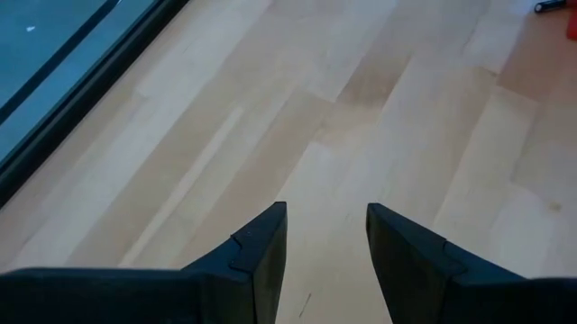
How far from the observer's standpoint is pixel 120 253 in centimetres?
27.6

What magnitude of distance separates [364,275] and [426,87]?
0.211m

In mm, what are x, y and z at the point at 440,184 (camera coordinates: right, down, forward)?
(145, 18, 282)

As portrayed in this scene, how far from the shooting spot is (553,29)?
33.6 cm

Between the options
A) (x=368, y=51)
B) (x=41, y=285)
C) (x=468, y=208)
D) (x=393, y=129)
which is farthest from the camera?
(x=368, y=51)

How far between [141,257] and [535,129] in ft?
1.351

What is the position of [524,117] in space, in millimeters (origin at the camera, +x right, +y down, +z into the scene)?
(243, -50, 301)

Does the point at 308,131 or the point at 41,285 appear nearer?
the point at 41,285

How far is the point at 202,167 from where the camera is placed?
0.989ft

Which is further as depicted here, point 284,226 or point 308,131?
point 308,131

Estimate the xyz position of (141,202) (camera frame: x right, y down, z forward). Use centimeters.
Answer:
(-15.0, 3.7, 29.2)

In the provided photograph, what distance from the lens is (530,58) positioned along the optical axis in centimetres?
32.4

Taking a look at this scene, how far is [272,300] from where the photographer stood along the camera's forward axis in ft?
0.275

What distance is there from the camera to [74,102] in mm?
319

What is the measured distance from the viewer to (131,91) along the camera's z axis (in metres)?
0.339

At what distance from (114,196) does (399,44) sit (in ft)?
1.168

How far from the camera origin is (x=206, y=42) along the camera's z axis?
1.174 ft

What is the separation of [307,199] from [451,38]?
0.257m

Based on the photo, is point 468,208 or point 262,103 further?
point 262,103

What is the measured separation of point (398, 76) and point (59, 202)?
38.6 centimetres

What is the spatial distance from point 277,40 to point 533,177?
30.7cm

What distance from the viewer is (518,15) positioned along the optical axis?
0.345m

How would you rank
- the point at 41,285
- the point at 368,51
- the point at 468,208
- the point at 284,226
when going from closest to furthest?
the point at 41,285 → the point at 284,226 → the point at 468,208 → the point at 368,51
